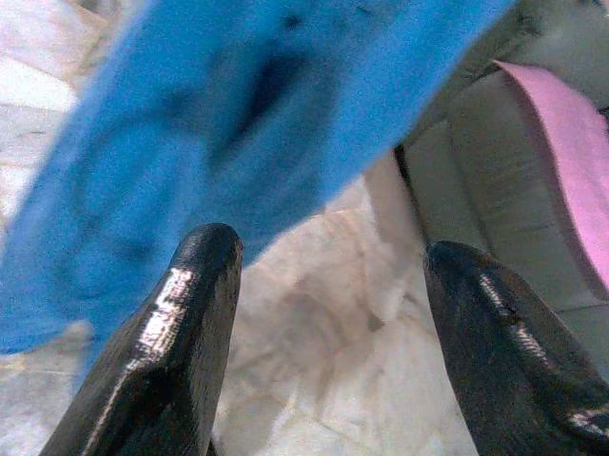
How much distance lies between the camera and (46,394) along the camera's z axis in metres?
0.554

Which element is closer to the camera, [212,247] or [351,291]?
[212,247]

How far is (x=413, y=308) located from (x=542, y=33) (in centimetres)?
72.8

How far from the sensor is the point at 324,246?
94.7 cm

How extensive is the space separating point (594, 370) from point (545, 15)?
1.043m

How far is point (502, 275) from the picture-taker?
3.01 inches

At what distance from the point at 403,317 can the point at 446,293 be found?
0.981 metres

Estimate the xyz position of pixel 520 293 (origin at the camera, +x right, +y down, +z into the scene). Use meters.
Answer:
(0.040, 0.012, 0.071)

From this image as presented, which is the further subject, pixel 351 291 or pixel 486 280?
pixel 351 291

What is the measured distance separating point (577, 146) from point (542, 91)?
0.489 feet

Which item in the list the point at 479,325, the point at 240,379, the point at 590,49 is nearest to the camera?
the point at 479,325

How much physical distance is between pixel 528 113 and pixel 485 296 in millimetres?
917

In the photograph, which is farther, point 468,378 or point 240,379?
point 240,379

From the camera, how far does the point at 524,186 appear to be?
84.2cm

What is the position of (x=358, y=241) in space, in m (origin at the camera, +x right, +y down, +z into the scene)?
(0.135, 0.037, 1.024)

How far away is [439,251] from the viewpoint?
94mm

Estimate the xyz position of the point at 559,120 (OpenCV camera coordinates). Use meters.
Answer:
(0.571, -0.245, 0.862)

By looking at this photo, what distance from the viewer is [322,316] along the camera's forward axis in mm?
872

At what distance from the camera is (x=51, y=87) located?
0.732m

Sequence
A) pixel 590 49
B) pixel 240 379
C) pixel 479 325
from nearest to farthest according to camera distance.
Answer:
pixel 479 325
pixel 240 379
pixel 590 49

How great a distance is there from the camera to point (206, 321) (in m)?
0.066

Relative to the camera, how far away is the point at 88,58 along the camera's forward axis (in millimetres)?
794

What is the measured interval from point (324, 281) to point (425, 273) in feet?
2.676
